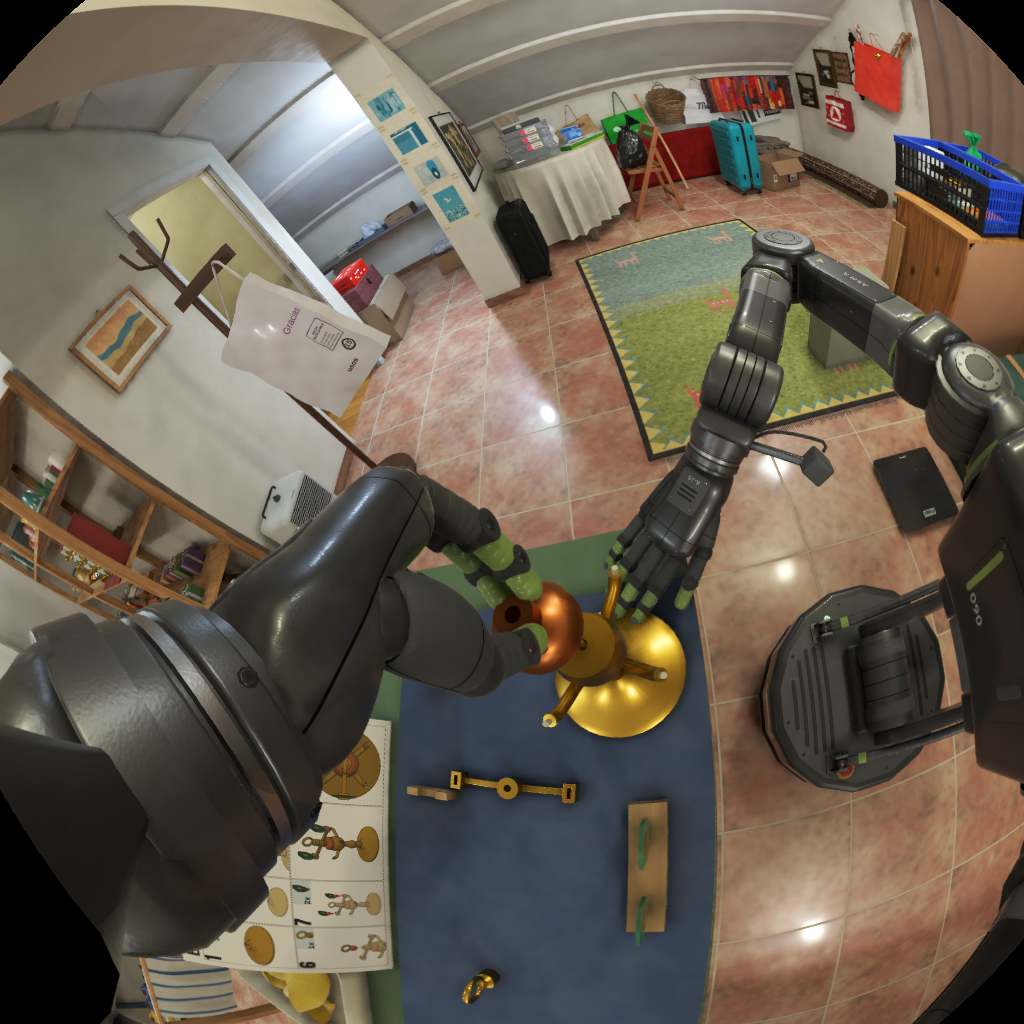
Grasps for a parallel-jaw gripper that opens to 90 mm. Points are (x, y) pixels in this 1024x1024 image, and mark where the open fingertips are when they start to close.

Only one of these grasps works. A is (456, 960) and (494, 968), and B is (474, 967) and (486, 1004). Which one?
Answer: B

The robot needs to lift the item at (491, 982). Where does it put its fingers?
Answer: [[477, 1007], [480, 963]]

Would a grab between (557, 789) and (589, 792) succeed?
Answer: Yes

